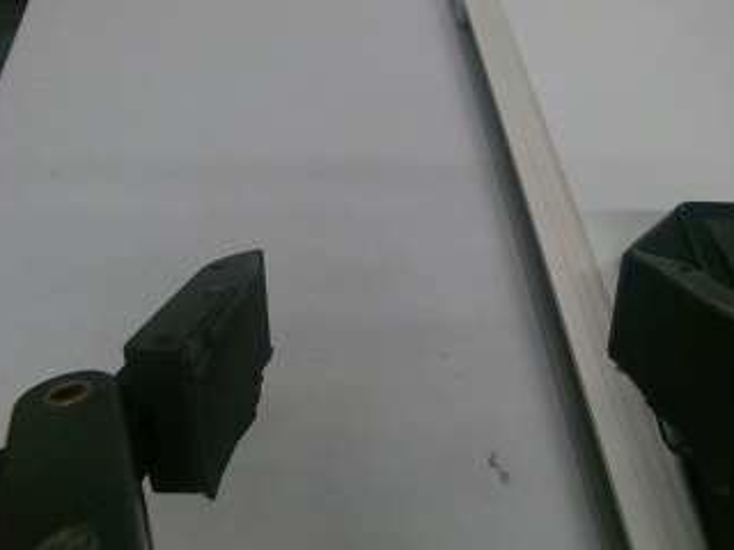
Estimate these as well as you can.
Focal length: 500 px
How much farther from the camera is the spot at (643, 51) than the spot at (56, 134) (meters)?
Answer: About 0.046m.
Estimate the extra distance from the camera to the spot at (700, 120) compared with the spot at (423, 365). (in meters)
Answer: That's about 0.057m.
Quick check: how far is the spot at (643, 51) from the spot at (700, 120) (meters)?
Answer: Roughly 0.043m in a straight line.
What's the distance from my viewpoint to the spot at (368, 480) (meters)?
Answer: I'd estimate 0.126m.
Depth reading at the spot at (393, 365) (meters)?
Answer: The camera is 0.142m from the spot at (393, 365).
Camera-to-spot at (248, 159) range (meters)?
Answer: 0.173m, roughly.
